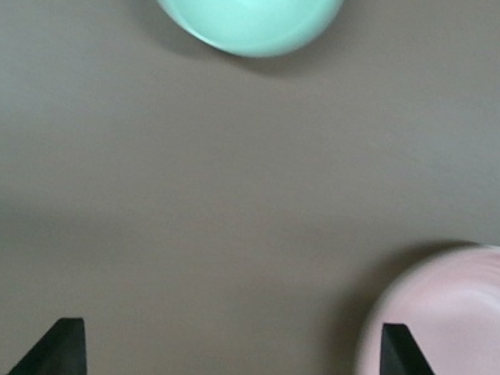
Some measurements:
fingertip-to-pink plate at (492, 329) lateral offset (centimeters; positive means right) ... 19.6
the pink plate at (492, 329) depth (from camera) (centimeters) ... 40.6
